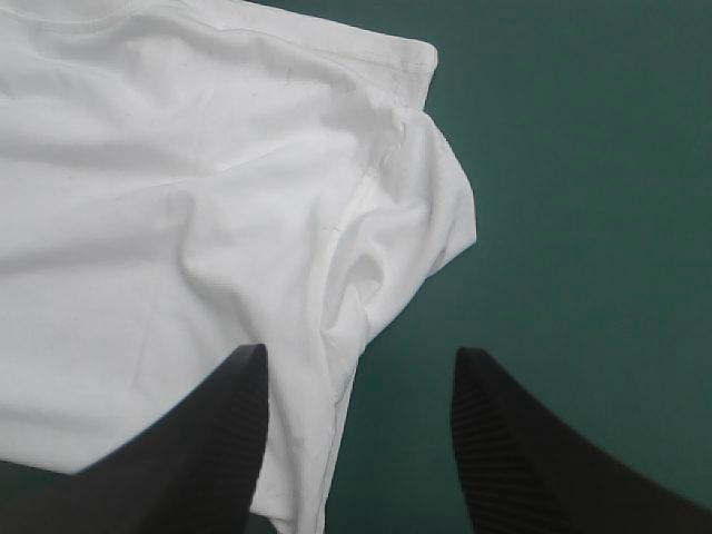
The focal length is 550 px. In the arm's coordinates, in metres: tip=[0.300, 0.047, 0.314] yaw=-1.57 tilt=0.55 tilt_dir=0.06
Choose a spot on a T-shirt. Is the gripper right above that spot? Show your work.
T-shirt: pixel (168, 200)
Spot straight below the gripper: (367, 360)
Error right in the picture ≈ -0.131 m
Error up in the picture ≈ 0.101 m
Picture right, in the arm's axes = (cos(yaw), sin(yaw)) = (cos(-1.57), sin(-1.57)) = (0.001, -1.000)
Picture up, in the arm's axes = (-sin(yaw), cos(yaw)) = (1.000, 0.001)
Move = error right × picture right + error up × picture up = -0.131 × (0.001, -1.000) + 0.101 × (1.000, 0.001) = (0.101, 0.131) m
New position = tip + move = (0.300, 0.047) + (0.101, 0.131) = (0.401, 0.178) m
Length of the move = √(0.101² + 0.131²) = 0.165 m
Lined up (within 0.02 m)? 0.165 ≥ 0.02, so no
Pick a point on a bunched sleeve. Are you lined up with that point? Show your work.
Bunched sleeve: pixel (428, 213)
Spot straight below the gripper: (367, 360)
Error right in the picture ≈ 0.039 m
Error up in the picture ≈ 0.096 m
Picture right, in the arm's axes = (cos(yaw), sin(yaw)) = (cos(-1.57), sin(-1.57)) = (0.001, -1.000)
Picture up, in the arm's axes = (-sin(yaw), cos(yaw)) = (1.000, 0.001)
Move = error right × picture right + error up × picture up = 0.039 × (0.001, -1.000) + 0.096 × (1.000, 0.001) = (0.096, -0.039) m
New position = tip + move = (0.300, 0.047) + (0.096, -0.039) = (0.396, 0.008) m
Length of the move = √(0.096² + (-0.039)²) = 0.104 m
Lined up (within 0.02 m)? 0.104 ≥ 0.02, so no
